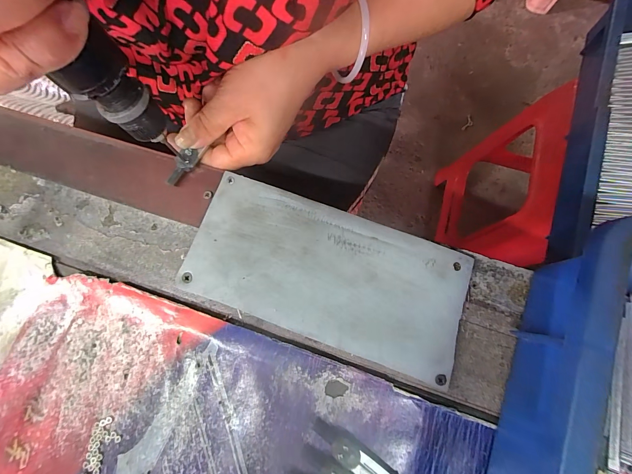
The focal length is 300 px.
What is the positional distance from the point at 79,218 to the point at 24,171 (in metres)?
0.062

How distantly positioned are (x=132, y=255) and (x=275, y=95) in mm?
163

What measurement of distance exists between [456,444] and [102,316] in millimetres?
262

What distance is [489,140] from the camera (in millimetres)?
638

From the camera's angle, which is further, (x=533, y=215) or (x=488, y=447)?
(x=533, y=215)

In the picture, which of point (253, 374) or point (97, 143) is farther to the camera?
point (97, 143)

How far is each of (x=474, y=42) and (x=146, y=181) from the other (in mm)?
1188

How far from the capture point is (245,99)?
204 millimetres

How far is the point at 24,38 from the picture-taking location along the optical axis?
0.109 meters

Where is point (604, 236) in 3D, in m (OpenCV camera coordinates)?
(0.143, 0.000, 0.148)

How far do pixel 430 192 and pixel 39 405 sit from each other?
35.37 inches

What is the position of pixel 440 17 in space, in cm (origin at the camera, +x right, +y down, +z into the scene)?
(10.0, -17.7, 24.1)

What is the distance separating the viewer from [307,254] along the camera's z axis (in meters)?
0.219

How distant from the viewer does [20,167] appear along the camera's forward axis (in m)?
0.244

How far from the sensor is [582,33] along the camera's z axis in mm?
978

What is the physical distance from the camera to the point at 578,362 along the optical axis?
138mm

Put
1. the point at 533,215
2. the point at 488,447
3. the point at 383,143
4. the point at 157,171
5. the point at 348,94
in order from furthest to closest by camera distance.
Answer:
the point at 533,215
the point at 383,143
the point at 348,94
the point at 157,171
the point at 488,447

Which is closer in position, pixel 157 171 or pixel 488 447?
pixel 488 447

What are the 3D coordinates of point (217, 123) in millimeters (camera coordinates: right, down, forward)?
(-72, -83, 219)

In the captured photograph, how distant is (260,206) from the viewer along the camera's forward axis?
22.8 centimetres

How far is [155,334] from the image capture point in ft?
0.712

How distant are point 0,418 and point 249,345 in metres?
0.180

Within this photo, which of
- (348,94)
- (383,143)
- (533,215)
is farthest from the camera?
(533,215)
